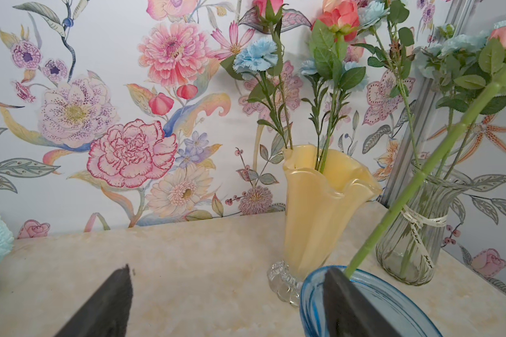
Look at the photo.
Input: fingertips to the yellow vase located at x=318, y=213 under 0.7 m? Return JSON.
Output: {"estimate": true}
